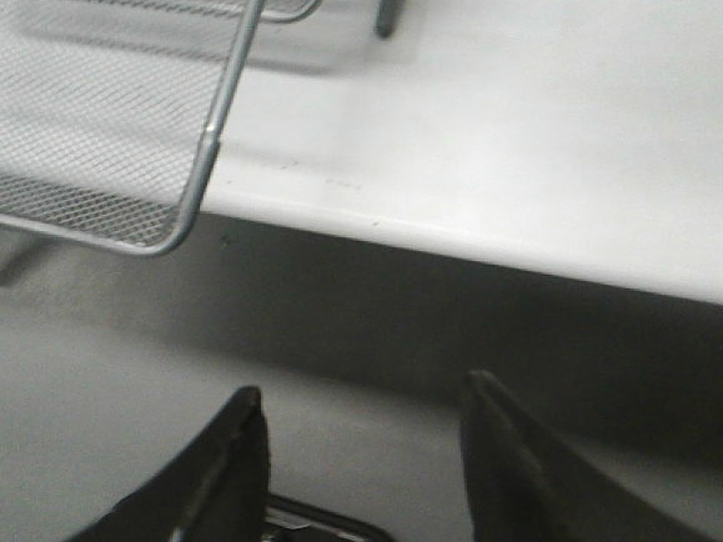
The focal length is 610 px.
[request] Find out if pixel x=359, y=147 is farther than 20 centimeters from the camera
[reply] yes
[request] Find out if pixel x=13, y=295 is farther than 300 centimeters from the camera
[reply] no
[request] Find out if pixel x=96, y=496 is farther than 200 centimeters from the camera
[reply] no
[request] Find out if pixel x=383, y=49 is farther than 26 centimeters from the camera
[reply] yes
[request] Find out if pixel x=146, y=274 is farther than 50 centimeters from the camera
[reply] yes
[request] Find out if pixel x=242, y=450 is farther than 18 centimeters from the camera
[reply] no
